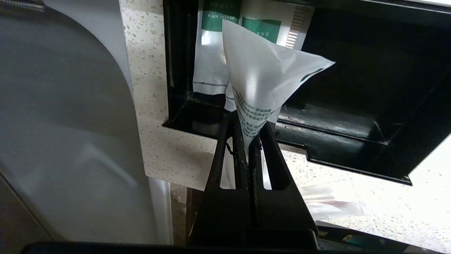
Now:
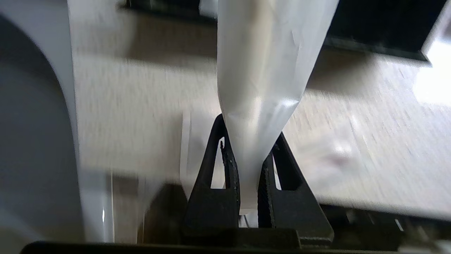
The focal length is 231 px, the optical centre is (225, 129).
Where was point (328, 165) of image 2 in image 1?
[329, 205]
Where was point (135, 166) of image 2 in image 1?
[181, 180]
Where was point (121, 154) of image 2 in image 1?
[171, 172]
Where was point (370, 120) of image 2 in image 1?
[372, 182]
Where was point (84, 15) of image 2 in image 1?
[142, 91]
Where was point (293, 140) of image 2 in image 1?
[302, 184]
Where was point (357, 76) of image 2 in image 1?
hidden
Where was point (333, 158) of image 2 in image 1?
[334, 202]
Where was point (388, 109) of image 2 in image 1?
hidden
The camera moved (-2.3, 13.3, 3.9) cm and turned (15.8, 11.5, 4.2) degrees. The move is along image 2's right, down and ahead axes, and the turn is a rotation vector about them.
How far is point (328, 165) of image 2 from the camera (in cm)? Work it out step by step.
In image 1: (329, 205)
Lens distortion: small
Without the rotation = (329, 205) rotated by (-15.8, -11.5, -4.2) degrees = (295, 269)
Parallax in y = 269 − 165 = 104 px
Pixels from centre = 269 − 129 = 140 px
Depth = (focal length × move down − pixels from centre × move ahead) / parallax = (231 × 13.3 − 140 × 3.9) / 104 = (3072.3 − 546) / 104 = 2526.3 / 104 = 24.3 cm
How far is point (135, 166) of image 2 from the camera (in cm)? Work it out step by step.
In image 1: (181, 180)
Lens distortion: small
Without the rotation = (181, 180) rotated by (-15.8, -11.5, -4.2) degrees = (129, 265)
Parallax in y = 265 − 166 = 99 px
Pixels from centre = 265 − 129 = 136 px
Depth = (focal length × move down − pixels from centre × move ahead) / parallax = (231 × 13.3 − 136 × 3.9) / 99 = (3072.3 − 530.4) / 99 = 2541.9 / 99 = 25.7 cm
